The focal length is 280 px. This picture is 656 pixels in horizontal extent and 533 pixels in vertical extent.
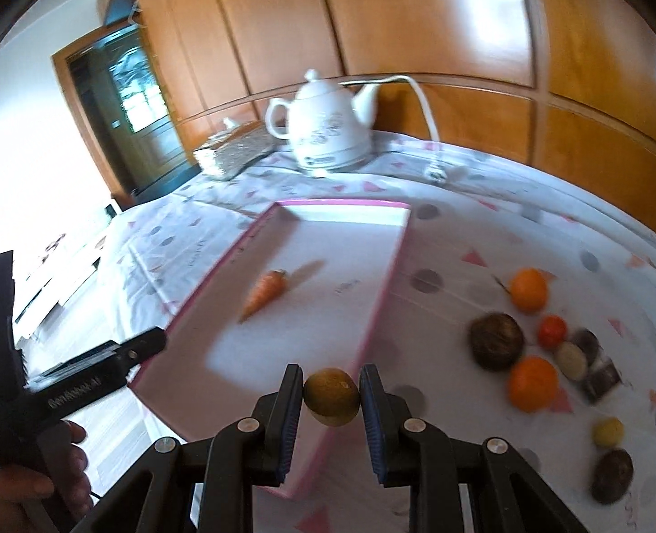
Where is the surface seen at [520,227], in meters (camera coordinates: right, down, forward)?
(0.229, -0.053, 0.273)

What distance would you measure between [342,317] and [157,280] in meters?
0.302

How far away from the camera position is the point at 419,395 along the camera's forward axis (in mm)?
175

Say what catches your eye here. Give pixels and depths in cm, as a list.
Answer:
- yellow-brown round fruit [331,395]: 10.5 cm

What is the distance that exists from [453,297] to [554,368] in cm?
11.3

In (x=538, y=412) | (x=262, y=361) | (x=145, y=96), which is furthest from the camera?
(x=145, y=96)

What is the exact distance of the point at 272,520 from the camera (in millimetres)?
123

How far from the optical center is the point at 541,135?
30.2cm

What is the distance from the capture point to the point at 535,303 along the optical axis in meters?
0.186

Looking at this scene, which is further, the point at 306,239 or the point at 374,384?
the point at 306,239

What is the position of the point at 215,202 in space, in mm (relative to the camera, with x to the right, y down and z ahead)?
(-229, -135, 527)

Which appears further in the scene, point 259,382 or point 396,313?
point 396,313

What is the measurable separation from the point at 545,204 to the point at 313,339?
14.14 inches

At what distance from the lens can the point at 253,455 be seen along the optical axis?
2.44 inches

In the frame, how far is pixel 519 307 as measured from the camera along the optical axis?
200 mm

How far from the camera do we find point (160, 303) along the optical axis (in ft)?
1.054

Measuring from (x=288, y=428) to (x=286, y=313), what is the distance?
0.182 meters

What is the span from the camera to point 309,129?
43.3 centimetres
